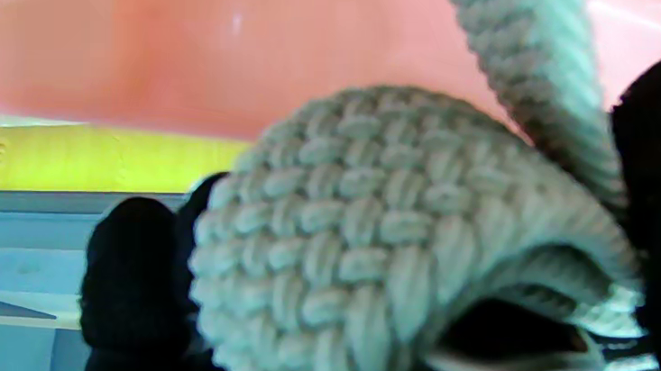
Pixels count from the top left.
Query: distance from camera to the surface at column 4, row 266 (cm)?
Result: 44.4 cm
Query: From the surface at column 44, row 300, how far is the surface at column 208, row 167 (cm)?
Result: 18.1 cm
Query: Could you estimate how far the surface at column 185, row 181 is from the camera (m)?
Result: 0.418 m
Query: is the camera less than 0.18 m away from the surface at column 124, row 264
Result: yes
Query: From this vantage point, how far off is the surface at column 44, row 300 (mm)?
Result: 427 mm
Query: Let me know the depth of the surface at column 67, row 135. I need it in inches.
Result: 17.9 in
